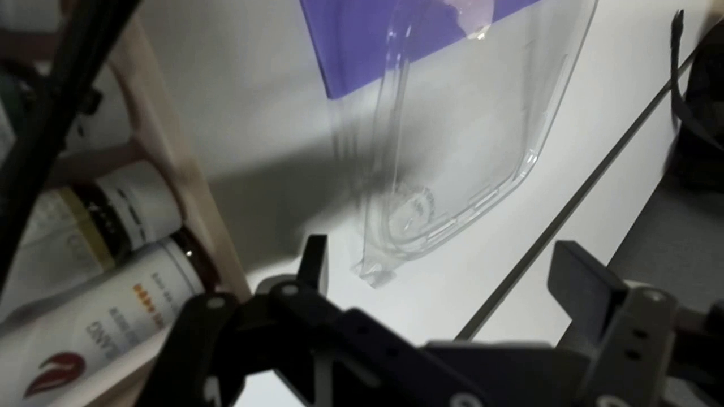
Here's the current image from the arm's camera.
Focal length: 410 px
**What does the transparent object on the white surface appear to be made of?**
It appears to be made of clear plastic.

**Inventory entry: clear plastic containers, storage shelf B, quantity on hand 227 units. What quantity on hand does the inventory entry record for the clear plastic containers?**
227 units

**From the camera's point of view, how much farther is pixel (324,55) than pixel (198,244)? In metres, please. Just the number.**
0.043

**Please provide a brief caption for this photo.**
Robot gripper above a white tabletop

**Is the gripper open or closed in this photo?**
The gripper is open.

